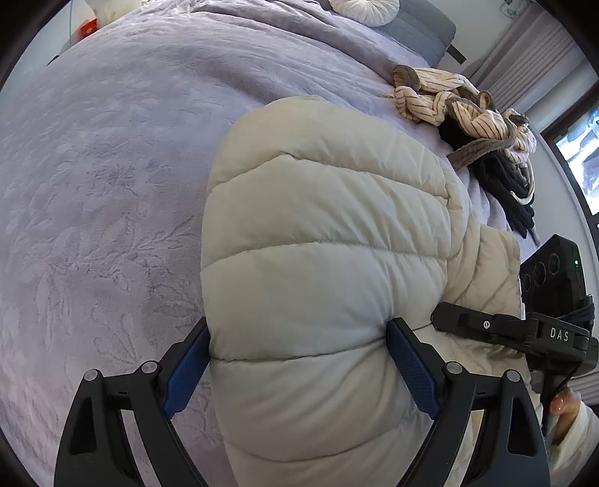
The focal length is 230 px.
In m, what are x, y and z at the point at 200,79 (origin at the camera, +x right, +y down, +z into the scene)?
(-0.145, -0.253, 0.239)

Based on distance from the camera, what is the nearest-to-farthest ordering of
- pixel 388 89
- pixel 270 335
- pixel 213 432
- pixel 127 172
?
1. pixel 270 335
2. pixel 213 432
3. pixel 127 172
4. pixel 388 89

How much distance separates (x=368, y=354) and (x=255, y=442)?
0.230ft

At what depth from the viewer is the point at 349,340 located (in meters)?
0.096

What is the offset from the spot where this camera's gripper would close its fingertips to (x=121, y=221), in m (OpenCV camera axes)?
(-0.145, -0.063, 0.015)

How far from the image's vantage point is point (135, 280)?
0.449 ft

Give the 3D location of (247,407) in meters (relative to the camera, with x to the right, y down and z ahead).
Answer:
(-0.024, 0.066, 0.085)

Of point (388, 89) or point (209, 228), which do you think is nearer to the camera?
point (209, 228)

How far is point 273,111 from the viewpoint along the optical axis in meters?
0.112

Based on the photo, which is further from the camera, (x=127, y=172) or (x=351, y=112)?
(x=127, y=172)

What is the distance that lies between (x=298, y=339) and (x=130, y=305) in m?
0.127

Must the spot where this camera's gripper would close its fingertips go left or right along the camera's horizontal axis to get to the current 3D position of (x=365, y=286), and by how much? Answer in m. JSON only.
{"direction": "right", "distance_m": 0.028}

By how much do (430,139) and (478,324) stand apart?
1.497 ft

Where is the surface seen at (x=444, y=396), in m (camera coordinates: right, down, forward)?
(0.051, 0.050, 0.061)

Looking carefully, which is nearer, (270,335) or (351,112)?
(270,335)

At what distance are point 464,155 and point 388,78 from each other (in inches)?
14.06

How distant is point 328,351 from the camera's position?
9.2 centimetres

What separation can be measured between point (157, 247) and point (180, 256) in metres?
0.020

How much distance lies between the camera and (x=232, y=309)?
89 mm

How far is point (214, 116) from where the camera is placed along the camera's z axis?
0.715 ft

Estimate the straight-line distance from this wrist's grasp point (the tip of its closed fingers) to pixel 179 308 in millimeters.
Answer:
86

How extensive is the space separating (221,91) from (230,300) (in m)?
0.295

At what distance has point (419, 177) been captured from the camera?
119mm

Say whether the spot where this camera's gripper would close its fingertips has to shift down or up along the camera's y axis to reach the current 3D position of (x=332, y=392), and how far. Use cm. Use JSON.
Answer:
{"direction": "down", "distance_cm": 2.5}

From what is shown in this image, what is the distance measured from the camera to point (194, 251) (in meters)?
0.162

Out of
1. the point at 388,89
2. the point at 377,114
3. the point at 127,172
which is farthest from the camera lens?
the point at 388,89

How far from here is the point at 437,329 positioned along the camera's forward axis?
13.2 cm
